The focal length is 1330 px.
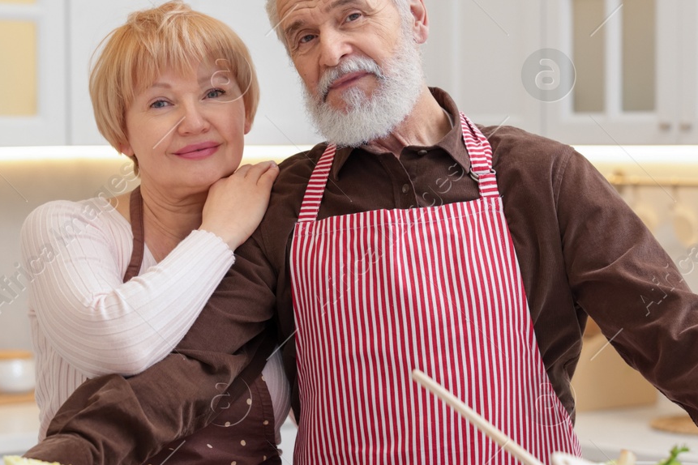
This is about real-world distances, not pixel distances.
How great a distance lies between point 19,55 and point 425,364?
5.40ft

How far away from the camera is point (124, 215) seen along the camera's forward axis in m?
1.93

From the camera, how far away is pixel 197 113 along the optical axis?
187 cm

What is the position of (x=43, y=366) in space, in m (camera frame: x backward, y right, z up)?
(-1.88, -0.43, -0.19)

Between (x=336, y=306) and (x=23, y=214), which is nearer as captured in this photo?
(x=336, y=306)

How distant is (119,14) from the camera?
3173 mm

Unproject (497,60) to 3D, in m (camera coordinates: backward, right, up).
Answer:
(-3.23, 0.36, 0.42)

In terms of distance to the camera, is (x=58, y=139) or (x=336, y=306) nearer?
(x=336, y=306)

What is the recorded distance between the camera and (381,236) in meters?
1.86

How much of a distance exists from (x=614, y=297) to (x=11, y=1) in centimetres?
183

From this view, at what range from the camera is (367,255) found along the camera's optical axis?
1851 millimetres

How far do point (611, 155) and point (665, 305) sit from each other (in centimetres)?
173

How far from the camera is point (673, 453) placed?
128 centimetres

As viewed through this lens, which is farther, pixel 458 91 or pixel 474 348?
pixel 458 91

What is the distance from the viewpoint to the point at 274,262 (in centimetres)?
189

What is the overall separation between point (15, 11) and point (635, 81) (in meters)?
1.43

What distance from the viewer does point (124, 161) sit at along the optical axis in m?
3.62

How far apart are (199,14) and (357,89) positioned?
0.25 m

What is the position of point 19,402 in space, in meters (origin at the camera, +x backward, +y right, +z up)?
(-3.36, -0.83, -0.43)

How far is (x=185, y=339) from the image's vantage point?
176 centimetres

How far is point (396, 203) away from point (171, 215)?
0.33 m
